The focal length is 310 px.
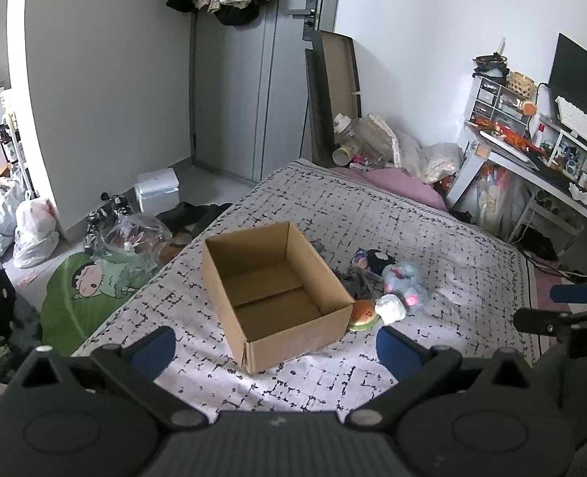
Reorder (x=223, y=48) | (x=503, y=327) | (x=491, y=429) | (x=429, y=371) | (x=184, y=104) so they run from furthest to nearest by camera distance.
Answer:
(x=184, y=104), (x=223, y=48), (x=503, y=327), (x=429, y=371), (x=491, y=429)

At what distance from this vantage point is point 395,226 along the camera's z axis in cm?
70.9

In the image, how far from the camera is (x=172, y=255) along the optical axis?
1.178 metres

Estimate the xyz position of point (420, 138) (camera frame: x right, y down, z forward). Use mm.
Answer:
(536, -423, 1166)

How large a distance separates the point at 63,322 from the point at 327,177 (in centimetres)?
103.3

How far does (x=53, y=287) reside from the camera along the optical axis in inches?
37.20

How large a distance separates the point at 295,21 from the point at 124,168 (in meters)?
1.076

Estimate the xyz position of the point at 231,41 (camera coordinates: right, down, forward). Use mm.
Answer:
(-292, -992, 1276)

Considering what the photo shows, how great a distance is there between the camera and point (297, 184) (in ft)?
2.603

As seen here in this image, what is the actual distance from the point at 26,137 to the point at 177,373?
1229mm

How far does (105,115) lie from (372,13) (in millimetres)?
1223

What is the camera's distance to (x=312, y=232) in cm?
66.3

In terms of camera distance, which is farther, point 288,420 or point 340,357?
point 340,357

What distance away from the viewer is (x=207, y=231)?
615 millimetres

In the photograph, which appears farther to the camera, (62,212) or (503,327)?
(62,212)

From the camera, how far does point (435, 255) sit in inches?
25.19

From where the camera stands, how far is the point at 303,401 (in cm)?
38.1

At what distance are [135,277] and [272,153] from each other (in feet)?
3.008

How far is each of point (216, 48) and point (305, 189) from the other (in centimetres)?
110.6

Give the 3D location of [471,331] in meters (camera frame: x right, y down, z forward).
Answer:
(0.326, 0.163, 0.468)

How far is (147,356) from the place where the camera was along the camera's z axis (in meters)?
0.101

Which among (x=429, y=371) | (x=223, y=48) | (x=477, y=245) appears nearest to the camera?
(x=429, y=371)

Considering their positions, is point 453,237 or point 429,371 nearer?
point 429,371
